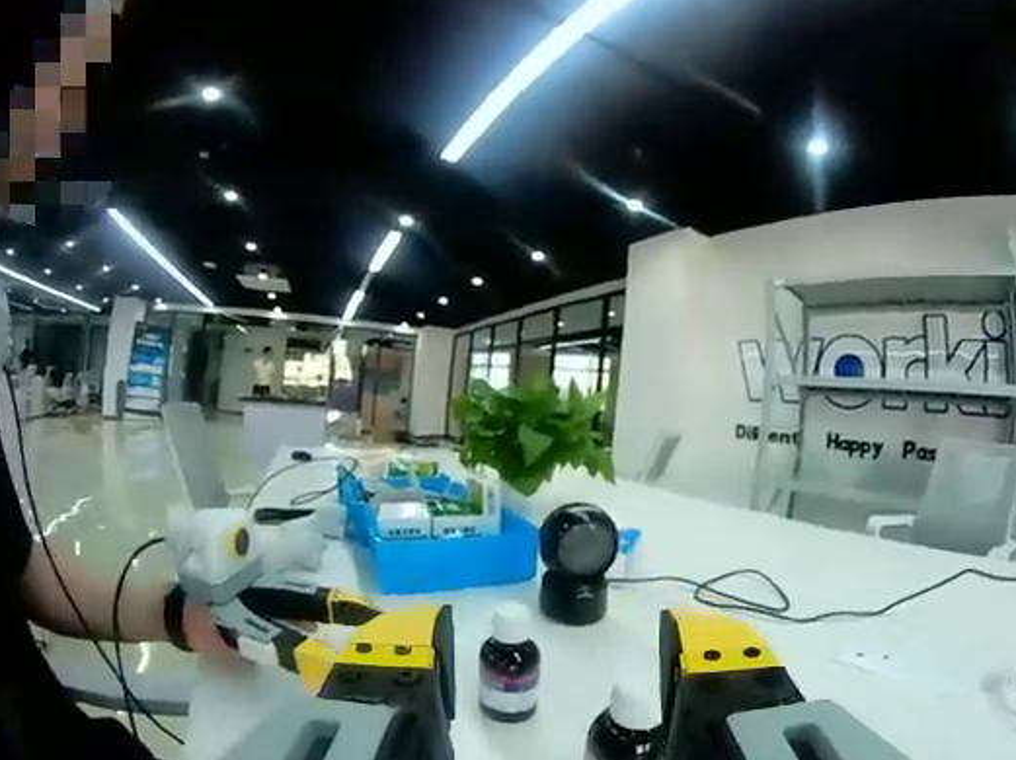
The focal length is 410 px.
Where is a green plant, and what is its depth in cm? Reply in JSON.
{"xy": [525, 431], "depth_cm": 77.9}
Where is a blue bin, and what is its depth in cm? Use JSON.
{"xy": [429, 566], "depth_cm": 46.3}
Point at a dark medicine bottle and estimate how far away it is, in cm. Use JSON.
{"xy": [508, 655], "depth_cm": 25.8}
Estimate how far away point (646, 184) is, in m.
2.927
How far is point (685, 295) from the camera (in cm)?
304.8
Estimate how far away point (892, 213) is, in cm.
184.9
